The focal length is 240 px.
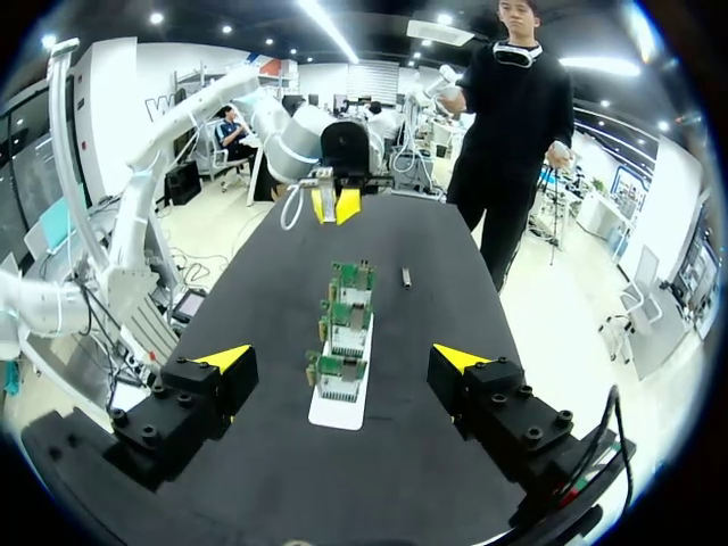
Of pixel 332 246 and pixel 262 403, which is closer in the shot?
pixel 262 403

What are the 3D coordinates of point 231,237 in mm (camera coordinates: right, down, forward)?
(-1111, -265, 2046)

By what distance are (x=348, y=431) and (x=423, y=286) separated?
0.351 meters

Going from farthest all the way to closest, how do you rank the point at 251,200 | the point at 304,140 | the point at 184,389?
1. the point at 251,200
2. the point at 304,140
3. the point at 184,389

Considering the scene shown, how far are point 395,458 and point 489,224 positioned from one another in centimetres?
100.5

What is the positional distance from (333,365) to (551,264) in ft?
9.073

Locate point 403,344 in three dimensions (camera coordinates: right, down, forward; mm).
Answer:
(95, 142, 411)

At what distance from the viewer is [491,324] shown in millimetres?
437

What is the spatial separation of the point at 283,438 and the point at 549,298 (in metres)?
2.250

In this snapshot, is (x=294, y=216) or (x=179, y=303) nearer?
(x=294, y=216)

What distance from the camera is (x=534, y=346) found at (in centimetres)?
121.9

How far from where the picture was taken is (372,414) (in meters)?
0.311

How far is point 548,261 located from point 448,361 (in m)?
2.839

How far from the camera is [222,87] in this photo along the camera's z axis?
457 millimetres

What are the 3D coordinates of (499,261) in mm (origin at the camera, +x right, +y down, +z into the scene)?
(702, -21, 977)

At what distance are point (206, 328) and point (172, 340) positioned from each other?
1.528 feet

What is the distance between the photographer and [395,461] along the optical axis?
9.87 inches

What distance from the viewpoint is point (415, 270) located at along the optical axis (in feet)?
1.869

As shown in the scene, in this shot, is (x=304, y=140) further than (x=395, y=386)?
Yes

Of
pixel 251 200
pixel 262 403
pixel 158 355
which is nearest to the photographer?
pixel 262 403

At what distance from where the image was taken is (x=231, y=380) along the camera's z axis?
0.082m

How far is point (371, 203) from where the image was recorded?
837 mm

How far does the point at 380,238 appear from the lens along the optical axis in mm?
668
